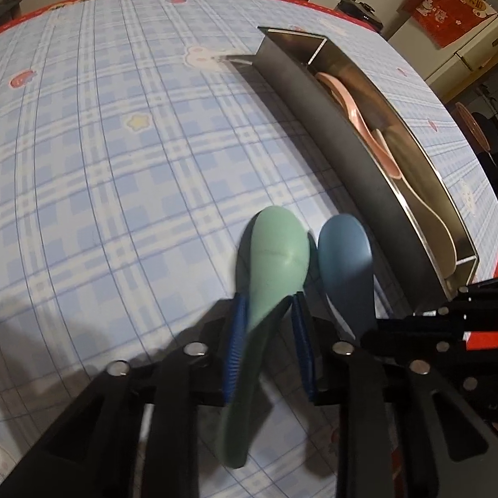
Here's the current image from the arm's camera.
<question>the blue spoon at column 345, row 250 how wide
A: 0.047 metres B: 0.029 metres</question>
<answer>B</answer>
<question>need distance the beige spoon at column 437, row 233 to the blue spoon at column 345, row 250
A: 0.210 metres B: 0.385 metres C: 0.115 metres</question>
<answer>C</answer>
